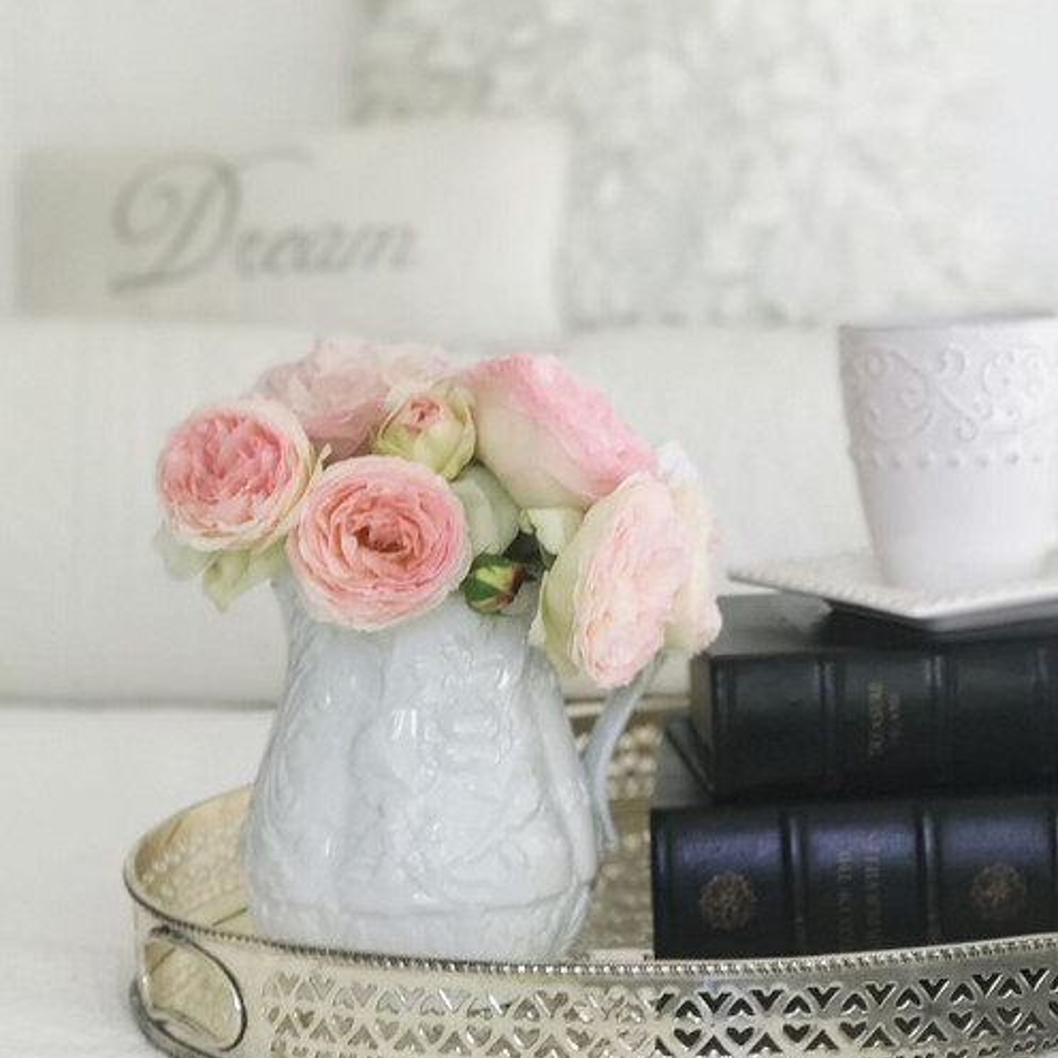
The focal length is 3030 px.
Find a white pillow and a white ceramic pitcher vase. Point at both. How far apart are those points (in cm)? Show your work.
White pillow: pixel (310, 231), depth: about 178.3 cm
White ceramic pitcher vase: pixel (423, 792), depth: about 101.2 cm
Difference across the image: about 31.6 cm
Depth difference = 178.3 - 101.2 = 77.1 cm
Straight-line distance = sqrt(difference across the image^2 + depth difference^2) = sqrt(31.6^2 + 77.1^2) = 83.3 cm
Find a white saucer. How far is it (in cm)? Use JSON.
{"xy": [963, 606], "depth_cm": 108.4}
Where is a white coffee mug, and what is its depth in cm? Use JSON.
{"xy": [971, 442], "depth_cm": 113.5}
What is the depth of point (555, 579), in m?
0.993
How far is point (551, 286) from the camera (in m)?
1.820
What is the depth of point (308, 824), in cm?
101.6
